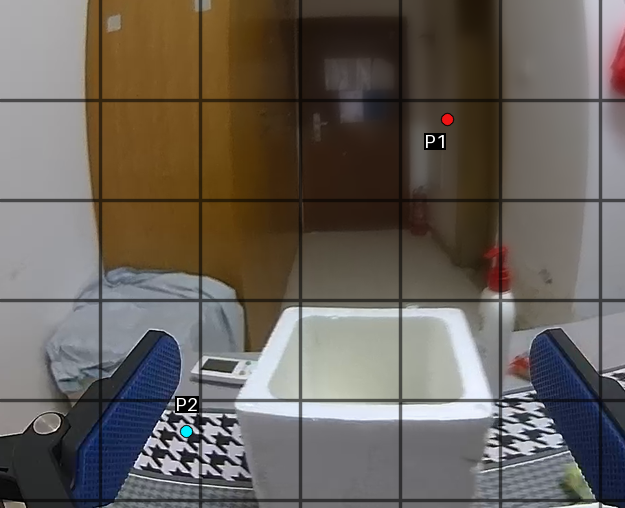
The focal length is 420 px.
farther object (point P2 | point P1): Point P1.
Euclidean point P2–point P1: 3.06 metres.
